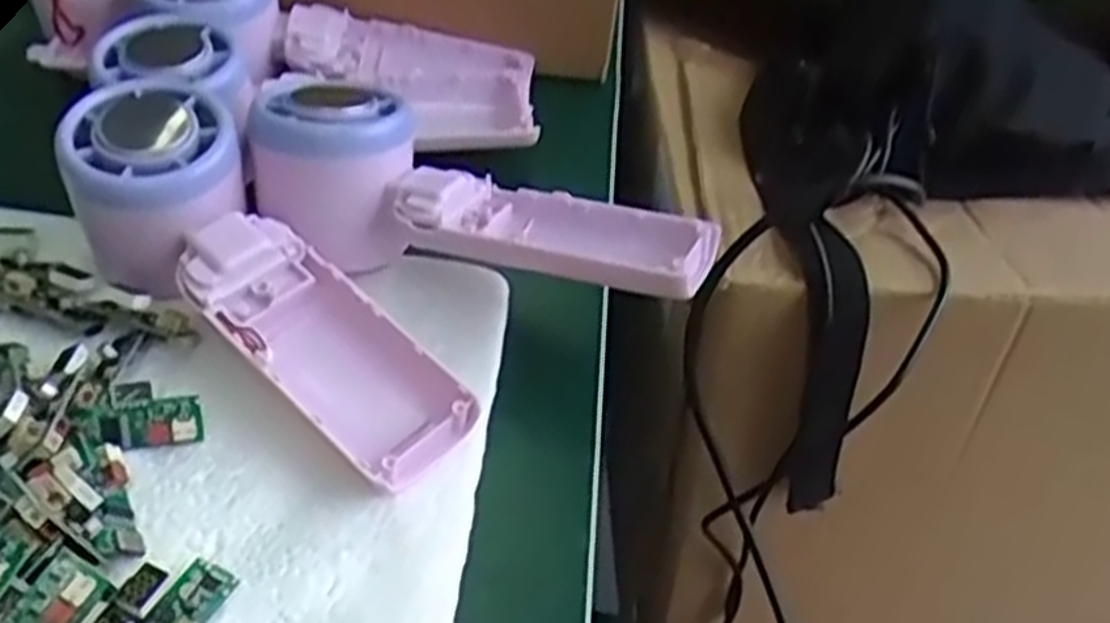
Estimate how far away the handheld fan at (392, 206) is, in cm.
36.0
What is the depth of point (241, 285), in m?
0.319
